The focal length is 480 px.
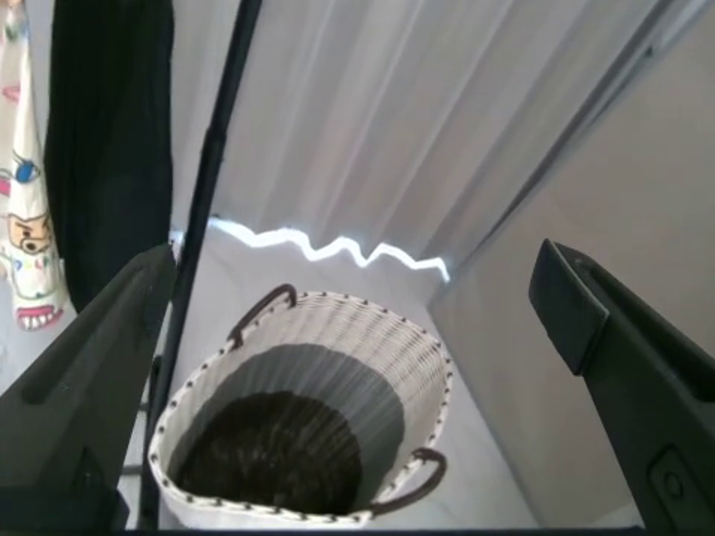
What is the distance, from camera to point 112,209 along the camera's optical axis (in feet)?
1.522

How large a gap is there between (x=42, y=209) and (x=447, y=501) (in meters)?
1.084

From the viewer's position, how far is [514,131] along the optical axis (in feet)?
4.529

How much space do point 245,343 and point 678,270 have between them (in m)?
0.934

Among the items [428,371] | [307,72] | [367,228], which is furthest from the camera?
[367,228]

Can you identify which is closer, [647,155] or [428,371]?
[428,371]

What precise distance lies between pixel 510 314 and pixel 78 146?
1.226 m

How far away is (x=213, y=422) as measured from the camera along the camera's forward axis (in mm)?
905

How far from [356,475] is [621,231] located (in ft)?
2.757

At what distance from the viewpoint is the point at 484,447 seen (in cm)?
131.7

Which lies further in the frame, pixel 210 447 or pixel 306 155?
pixel 306 155

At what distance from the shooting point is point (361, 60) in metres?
1.149

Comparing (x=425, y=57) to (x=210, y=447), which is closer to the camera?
(x=210, y=447)

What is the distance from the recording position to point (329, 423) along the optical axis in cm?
101.8

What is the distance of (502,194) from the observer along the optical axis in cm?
151.9

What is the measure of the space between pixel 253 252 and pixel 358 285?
0.351 m

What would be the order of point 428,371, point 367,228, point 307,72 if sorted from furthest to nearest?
1. point 367,228
2. point 307,72
3. point 428,371

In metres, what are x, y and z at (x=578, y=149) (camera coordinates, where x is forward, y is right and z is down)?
(1.319, 0.587, -0.316)

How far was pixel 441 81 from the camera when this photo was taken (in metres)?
1.229

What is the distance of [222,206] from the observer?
1.402 meters

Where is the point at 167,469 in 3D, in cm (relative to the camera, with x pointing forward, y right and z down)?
(62.0, -25.6, 27.2)

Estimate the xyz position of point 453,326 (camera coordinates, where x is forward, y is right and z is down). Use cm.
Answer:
(155.9, 30.3, 18.9)

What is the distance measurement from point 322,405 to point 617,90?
1125 mm
